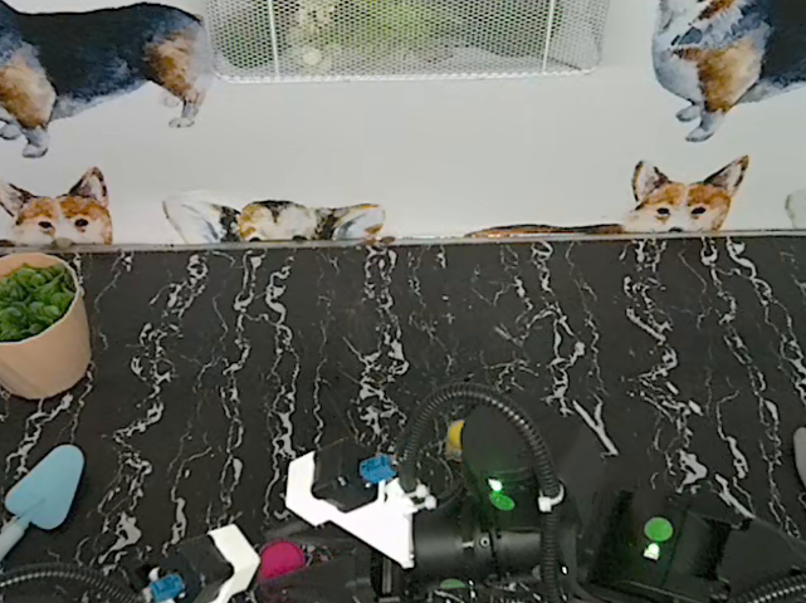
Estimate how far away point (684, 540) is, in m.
0.528
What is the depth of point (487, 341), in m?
1.144
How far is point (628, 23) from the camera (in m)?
1.002
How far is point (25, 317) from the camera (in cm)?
101.3
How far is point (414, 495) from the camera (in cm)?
54.8
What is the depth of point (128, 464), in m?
1.030
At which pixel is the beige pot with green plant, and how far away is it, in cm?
(20, 319), 101.2 cm
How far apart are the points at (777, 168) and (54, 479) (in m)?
0.953
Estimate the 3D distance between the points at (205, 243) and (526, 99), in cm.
46.3
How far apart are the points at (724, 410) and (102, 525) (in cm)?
69.8
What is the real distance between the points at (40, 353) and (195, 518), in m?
0.241
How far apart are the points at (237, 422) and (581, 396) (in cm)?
39.6
